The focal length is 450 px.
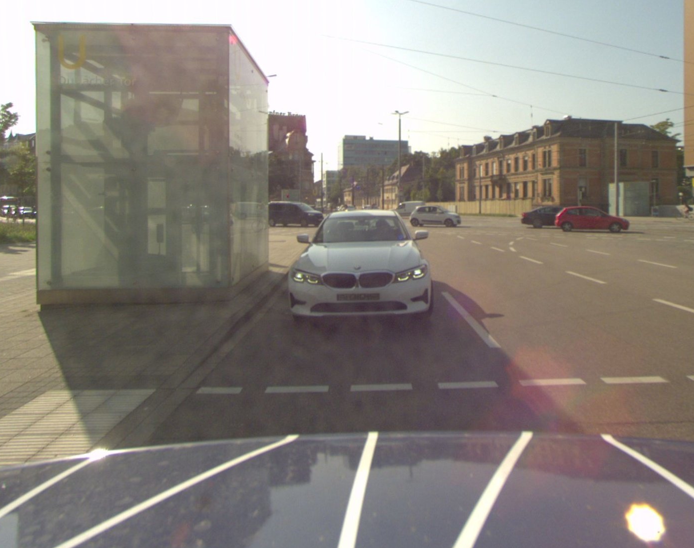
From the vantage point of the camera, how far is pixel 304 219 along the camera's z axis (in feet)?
109

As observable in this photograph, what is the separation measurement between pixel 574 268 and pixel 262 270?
25.1 ft

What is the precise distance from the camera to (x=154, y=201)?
22.2 ft

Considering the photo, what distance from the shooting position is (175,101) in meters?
6.51

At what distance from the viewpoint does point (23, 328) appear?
22.0 ft

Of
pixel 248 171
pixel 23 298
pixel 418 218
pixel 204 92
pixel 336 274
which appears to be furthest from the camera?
pixel 418 218

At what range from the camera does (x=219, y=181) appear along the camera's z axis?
671 cm

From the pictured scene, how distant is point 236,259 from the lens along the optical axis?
24.9ft

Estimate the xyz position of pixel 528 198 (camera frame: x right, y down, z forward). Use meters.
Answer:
(28.75, -12.14, 69.38)

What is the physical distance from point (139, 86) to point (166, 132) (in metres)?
0.77

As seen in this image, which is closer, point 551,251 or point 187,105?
point 187,105

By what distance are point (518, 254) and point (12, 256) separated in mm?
15705

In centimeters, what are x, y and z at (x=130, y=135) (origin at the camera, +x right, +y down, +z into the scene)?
(-318, -206, 666)

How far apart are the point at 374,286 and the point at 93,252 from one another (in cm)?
419

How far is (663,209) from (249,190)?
59.3 m

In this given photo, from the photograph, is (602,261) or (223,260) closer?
(223,260)

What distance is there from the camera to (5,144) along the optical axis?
20.0 meters

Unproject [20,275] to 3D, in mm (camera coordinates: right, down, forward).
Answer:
(-7614, -44, 11248)

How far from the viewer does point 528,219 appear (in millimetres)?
28676

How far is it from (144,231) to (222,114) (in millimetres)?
2061

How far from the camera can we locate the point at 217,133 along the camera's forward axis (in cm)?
658

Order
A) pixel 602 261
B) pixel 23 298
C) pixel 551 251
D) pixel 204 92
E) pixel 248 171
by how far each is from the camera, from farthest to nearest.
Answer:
pixel 551 251, pixel 602 261, pixel 23 298, pixel 248 171, pixel 204 92
